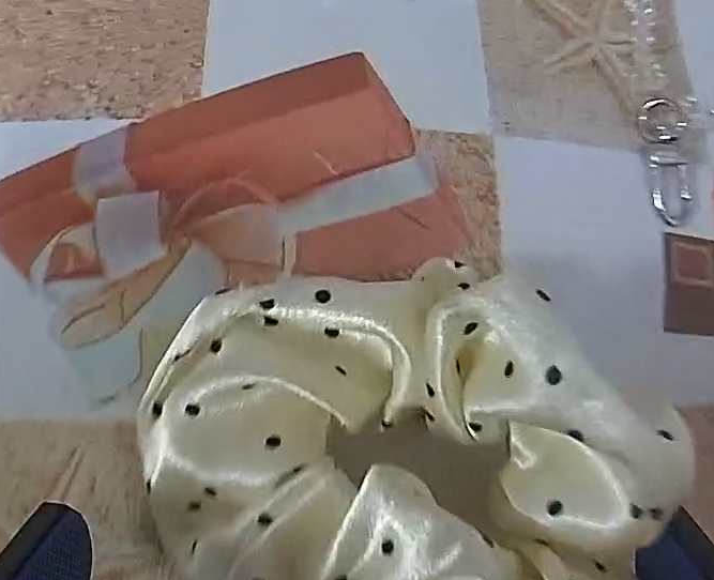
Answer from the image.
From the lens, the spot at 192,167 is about 13.5 cm away.
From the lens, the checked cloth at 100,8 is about 13.7 cm away.
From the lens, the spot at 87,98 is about 13.3 cm away.
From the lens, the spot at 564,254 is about 14.8 cm away.
